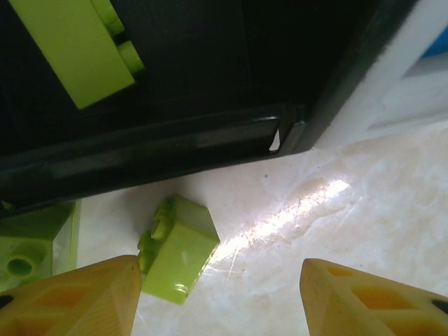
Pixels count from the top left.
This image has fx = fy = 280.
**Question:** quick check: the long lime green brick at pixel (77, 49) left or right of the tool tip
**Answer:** left

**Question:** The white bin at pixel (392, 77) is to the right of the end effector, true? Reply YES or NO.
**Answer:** YES.

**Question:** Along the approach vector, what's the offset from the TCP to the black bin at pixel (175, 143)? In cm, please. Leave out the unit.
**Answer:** 0.7

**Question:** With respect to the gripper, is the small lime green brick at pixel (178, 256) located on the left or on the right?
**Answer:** left

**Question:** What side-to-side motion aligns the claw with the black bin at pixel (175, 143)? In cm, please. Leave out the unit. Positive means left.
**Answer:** +1.4

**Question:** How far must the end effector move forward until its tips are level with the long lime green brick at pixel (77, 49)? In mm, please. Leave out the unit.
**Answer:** 15

